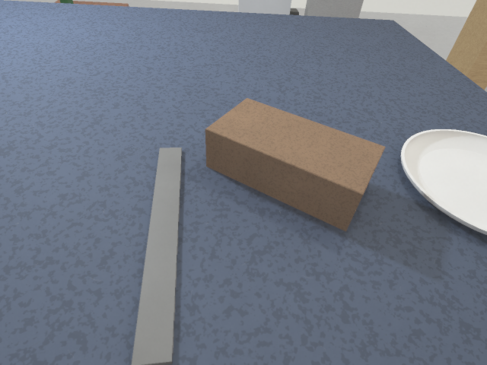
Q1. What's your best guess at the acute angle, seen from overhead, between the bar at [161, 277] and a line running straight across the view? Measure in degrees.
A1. 83

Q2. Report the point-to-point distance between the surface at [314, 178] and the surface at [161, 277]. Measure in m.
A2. 0.170

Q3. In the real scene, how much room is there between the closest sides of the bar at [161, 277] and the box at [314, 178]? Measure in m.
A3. 0.031

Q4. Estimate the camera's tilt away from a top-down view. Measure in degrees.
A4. 47

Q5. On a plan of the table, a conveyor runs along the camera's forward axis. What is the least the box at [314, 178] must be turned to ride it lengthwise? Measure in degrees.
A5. 62

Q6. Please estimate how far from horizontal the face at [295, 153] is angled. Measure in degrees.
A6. 0

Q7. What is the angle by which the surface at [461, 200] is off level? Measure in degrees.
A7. 0

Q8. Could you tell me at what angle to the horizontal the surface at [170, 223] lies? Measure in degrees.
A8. 0

